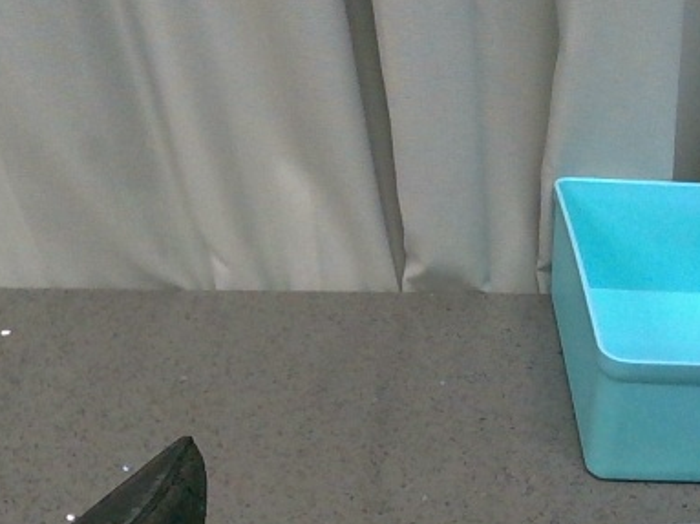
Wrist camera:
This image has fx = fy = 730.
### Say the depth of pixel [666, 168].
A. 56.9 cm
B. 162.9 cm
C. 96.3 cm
A

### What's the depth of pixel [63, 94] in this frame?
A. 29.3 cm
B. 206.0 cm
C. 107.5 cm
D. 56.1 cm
D

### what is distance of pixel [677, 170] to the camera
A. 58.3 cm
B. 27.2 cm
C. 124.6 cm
A

